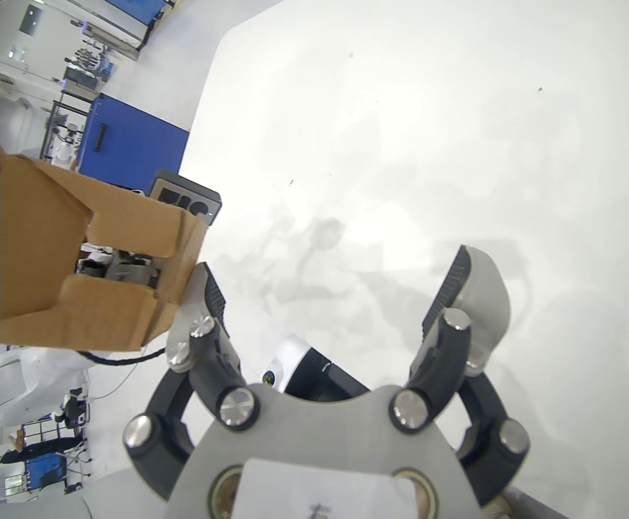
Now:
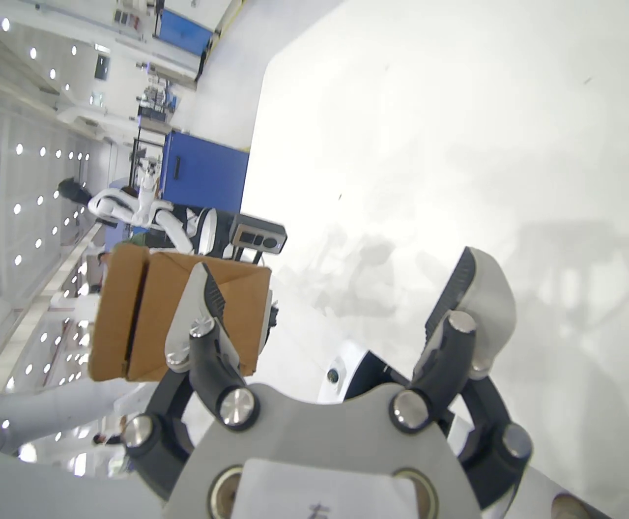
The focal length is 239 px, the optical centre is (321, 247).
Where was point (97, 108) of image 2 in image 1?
[16, 64]
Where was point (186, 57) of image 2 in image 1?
[131, 23]
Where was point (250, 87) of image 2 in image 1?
[201, 66]
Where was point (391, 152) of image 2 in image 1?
[349, 133]
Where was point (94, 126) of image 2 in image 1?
[9, 84]
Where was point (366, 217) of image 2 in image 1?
[318, 201]
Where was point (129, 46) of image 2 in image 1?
[67, 0]
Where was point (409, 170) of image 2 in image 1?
[367, 153]
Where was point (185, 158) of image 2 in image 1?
[113, 126]
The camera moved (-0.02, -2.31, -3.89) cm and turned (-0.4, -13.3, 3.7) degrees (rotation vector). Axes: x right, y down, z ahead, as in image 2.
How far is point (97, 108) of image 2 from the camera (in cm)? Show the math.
Same point in image 1: (16, 64)
Lens distortion: too large to triangulate
Depth by eye: about 461.5 cm
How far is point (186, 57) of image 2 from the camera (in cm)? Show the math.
Same point in image 1: (131, 23)
Lens distortion: too large to triangulate
Depth by eye: about 483.8 cm
